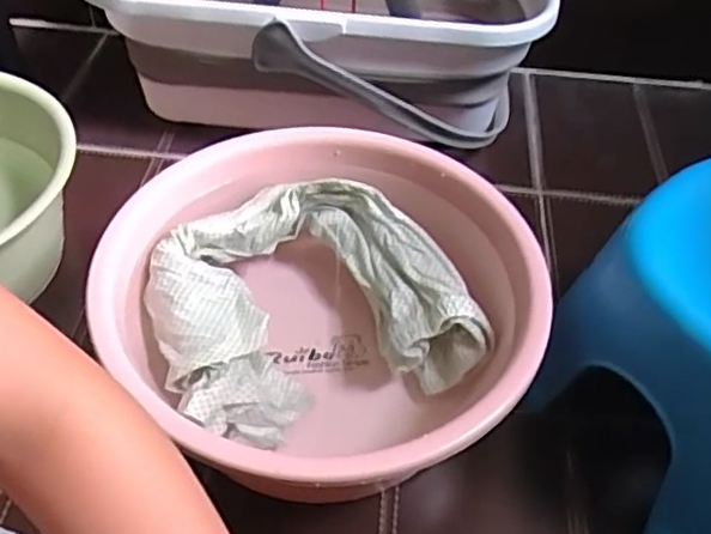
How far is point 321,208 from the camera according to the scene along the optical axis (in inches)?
26.16

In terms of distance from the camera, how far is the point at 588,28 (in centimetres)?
97.4

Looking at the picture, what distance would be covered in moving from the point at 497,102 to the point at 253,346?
18.13 inches

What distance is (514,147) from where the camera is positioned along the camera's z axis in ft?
3.08

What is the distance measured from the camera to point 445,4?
926mm

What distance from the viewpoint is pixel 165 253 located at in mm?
595

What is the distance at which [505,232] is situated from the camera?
0.62m

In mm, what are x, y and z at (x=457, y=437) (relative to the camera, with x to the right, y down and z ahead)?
(65, 109, 463)

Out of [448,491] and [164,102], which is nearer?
[448,491]

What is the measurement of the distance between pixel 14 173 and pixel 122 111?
338 mm

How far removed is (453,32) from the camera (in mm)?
735

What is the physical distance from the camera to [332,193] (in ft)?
2.15

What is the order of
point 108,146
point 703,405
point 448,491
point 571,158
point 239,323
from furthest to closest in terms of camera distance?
point 571,158 → point 108,146 → point 448,491 → point 239,323 → point 703,405

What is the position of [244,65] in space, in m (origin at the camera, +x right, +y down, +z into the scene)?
(-0.120, -0.219, 0.788)

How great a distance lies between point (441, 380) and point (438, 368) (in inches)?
0.42

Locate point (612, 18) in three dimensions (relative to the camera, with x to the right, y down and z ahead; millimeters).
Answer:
(342, -330, 966)

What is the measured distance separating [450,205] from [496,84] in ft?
0.72

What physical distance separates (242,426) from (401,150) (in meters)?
0.29

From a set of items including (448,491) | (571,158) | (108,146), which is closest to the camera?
(448,491)

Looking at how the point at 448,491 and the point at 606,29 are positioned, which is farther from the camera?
the point at 606,29

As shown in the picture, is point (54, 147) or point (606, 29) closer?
point (54, 147)

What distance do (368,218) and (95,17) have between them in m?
0.64

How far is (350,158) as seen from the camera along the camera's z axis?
26.83 inches
